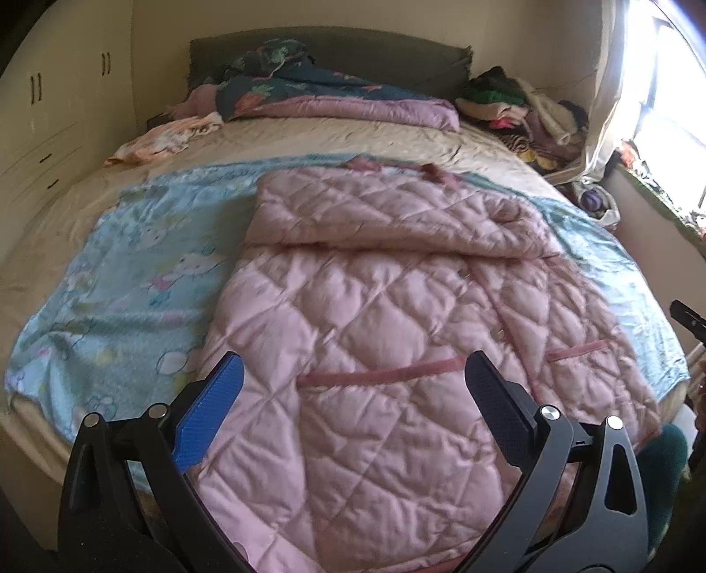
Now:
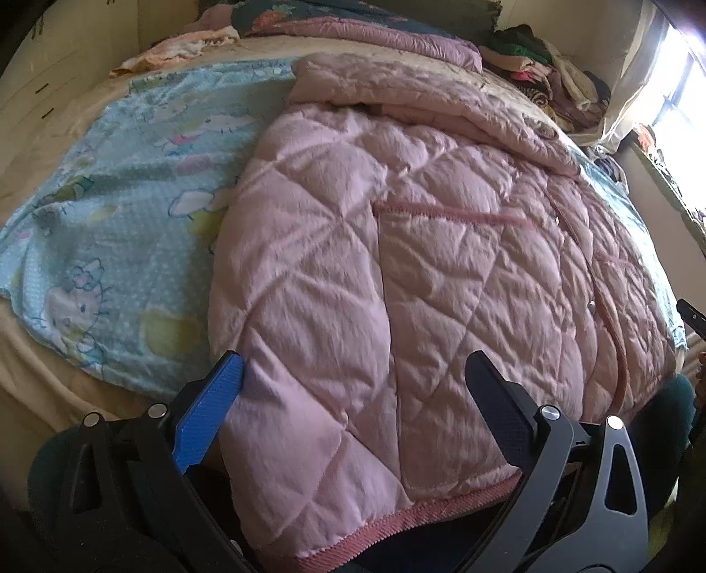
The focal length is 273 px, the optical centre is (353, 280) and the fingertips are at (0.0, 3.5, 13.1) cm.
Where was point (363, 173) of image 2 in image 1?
[291, 348]
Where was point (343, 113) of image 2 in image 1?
[289, 259]
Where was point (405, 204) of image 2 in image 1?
[321, 377]
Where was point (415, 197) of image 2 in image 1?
[334, 365]
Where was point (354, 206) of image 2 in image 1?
[281, 382]
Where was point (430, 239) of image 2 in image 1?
[336, 411]
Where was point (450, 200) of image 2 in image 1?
[368, 360]
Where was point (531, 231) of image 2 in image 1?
[451, 374]
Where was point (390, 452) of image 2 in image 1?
[308, 547]
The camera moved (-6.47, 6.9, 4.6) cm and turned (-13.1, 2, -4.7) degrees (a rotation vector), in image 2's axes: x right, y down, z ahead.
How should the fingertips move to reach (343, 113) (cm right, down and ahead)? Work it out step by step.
In image 1: (289, 259)
Lens distortion: too large to triangulate
Depth by eye ≈ 22.7 cm
Right of the camera ≈ -1.0 cm
Down from the camera ≈ -16.1 cm
Offset = (right, down, depth) - fingertips = (-1.0, -16.1, 22.7) - (0.0, 3.5, 13.1) = (-1.0, -19.6, 9.6) cm
Between the fingers? no
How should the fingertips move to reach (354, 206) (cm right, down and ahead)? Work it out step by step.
In image 1: (281, 382)
Lens distortion: too large to triangulate
Depth by eye ≈ 14.8 cm
Right of the camera = (x - centre x) × depth / focal length = (354 - 353) × 14.8 / 273 = 0.1 cm
Down from the camera = (y - centre y) × depth / focal length = (206 - 280) × 14.8 / 273 = -4.0 cm
Offset = (right, down, depth) - fingertips = (0.1, -4.0, 14.8) - (0.0, 3.5, 13.1) = (0.1, -7.5, 1.7) cm
Between the fingers? no
